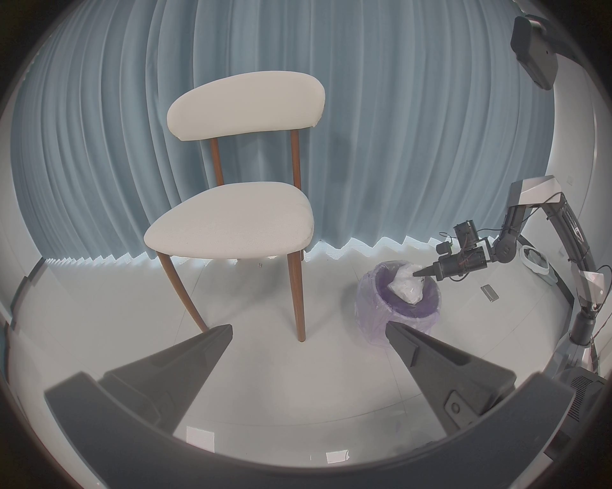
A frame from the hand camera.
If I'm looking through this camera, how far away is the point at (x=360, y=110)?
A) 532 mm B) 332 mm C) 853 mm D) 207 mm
A

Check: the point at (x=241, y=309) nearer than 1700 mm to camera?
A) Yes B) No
A

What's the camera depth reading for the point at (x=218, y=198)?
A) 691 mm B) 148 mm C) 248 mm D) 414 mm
D

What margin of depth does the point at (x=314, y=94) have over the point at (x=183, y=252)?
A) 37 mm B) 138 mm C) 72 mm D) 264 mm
C

